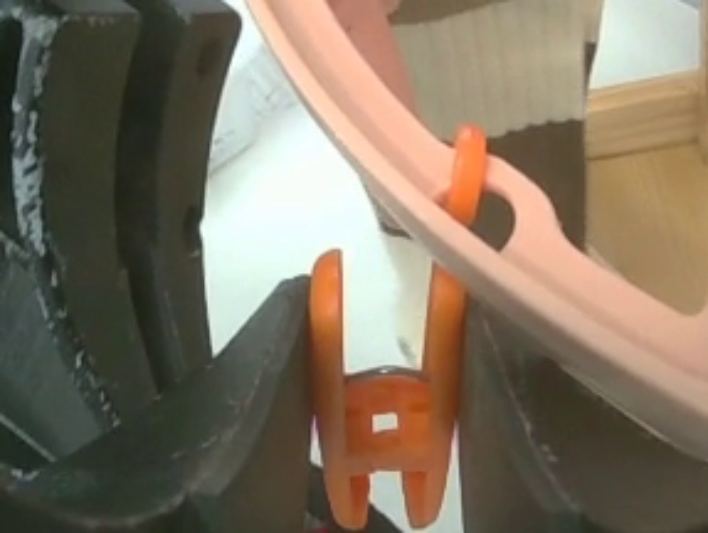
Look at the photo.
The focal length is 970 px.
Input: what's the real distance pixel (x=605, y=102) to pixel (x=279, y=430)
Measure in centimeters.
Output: 47.1
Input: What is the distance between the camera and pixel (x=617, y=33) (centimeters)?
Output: 65.1
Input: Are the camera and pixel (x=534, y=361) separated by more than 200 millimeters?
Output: Nope.
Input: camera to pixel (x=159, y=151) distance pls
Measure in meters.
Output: 0.163
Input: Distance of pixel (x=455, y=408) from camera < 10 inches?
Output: Yep.
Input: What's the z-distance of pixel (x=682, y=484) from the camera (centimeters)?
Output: 7.9
